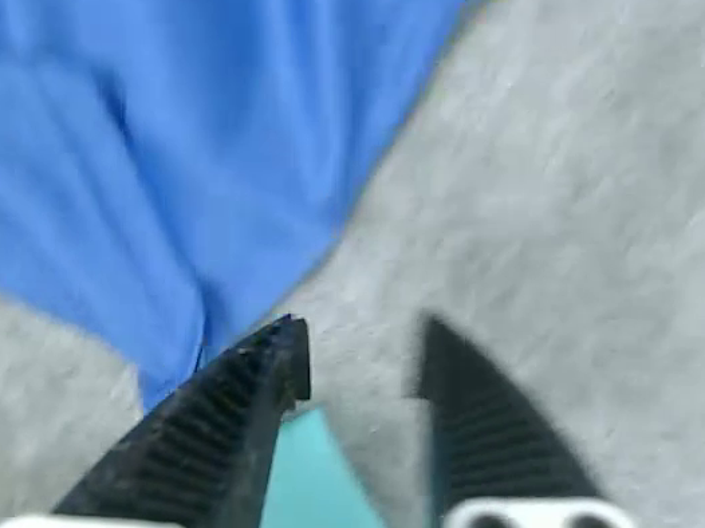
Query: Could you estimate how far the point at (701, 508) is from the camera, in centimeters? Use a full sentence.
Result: From the viewpoint of this photo, the point at (701, 508) is 29.4 cm away.
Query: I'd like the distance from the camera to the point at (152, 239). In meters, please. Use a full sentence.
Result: The distance between the lens and the point at (152, 239) is 0.186 m.
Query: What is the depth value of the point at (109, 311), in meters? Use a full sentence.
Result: Along the camera's viewing axis, the point at (109, 311) is 0.191 m out.
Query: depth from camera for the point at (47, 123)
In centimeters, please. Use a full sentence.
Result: The point at (47, 123) appears at a camera distance of 17.0 cm.
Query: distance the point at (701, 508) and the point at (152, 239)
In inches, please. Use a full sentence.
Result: The vector from the point at (701, 508) to the point at (152, 239) has a length of 11.1 in.
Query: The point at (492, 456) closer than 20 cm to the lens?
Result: yes
